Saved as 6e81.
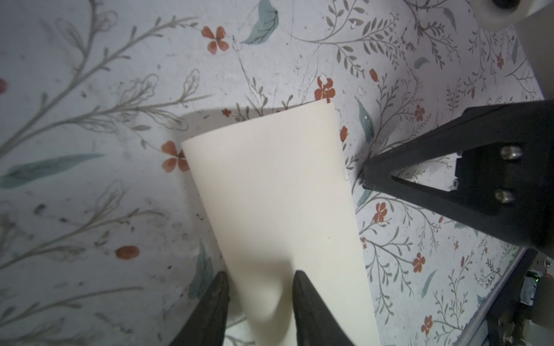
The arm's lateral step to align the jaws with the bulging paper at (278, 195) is 1.0 cm right.
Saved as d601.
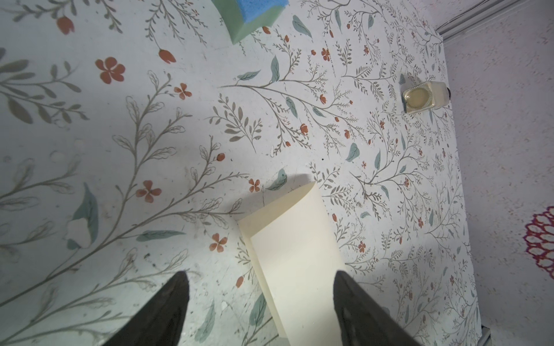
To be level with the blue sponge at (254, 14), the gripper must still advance 13.8 cm.
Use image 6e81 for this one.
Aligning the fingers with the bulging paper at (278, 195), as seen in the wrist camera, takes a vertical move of 3.4 cm up.
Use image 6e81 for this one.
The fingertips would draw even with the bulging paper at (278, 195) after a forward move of 2.1 cm.
